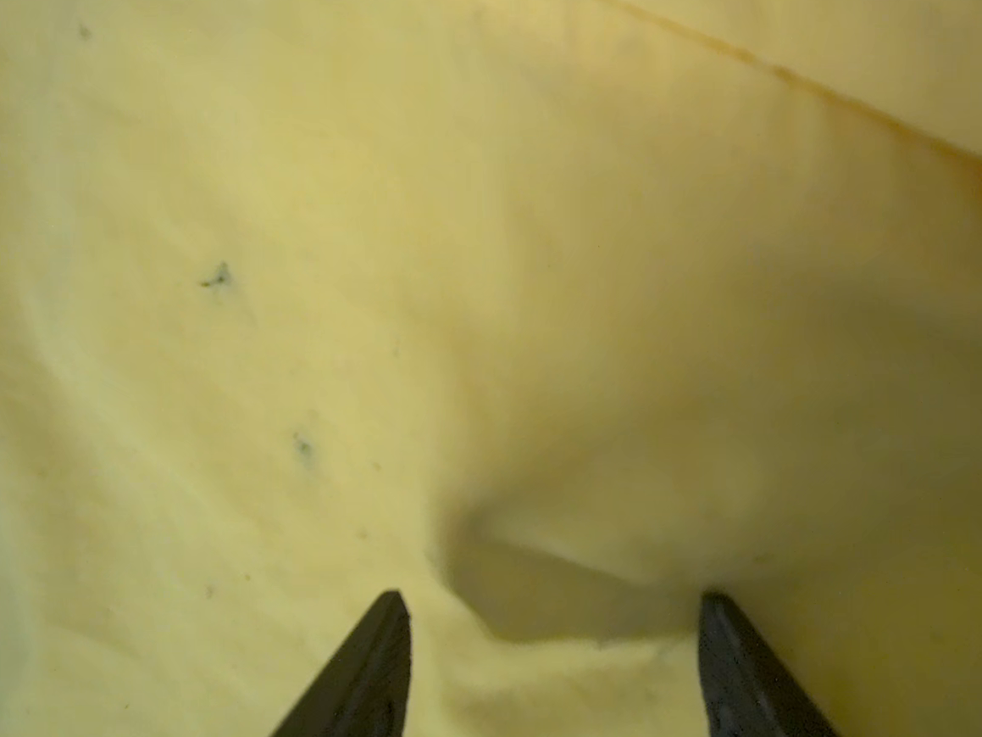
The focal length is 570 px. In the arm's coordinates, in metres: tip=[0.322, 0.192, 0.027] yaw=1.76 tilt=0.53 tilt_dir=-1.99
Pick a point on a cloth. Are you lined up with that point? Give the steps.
Cloth: pixel (553, 205)
Spot straight below the gripper: (560, 606)
Error right in the image: about 0.001 m
Error up in the image: about 0.064 m
Image right, in the arm's axes = (cos(yaw), sin(yaw)) = (cos(1.76), sin(1.76)) = (-0.188, 0.982)
Image up, in the arm's axes = (-sin(yaw), cos(yaw)) = (-0.982, -0.188)
Move = error right * image right + error up * image up = 0.001 * (-0.188, 0.982) + 0.064 * (-0.982, -0.188) = (-0.063, -0.011) m
Target = tip + move = (0.322, 0.192) + (-0.063, -0.011) = (0.259, 0.181) m
Length of the move = sqrt((-0.063)^2 + (-0.011)^2) = 0.064 m
Lined up (within 0.02 m)? 0.064 >= 0.02, so no
